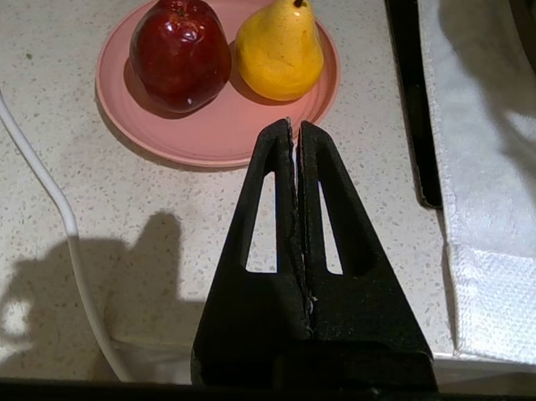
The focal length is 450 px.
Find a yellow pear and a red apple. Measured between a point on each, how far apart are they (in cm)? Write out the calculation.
Yellow pear: at (279, 53), depth ≈ 33.3 cm
Red apple: at (180, 57), depth ≈ 31.5 cm
Gap in the image plane ≈ 7.1 cm
Depth gap = 33.3 − 31.5 = 1.8 cm
Distance = √(gap in the image plane² + depth gap²) = √(7.1² + 1.8²) = 7.3 cm
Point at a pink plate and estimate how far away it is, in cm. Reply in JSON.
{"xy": [205, 138], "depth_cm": 35.7}
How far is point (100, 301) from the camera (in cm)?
29.7
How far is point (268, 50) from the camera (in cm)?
33.5
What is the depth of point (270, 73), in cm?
34.6
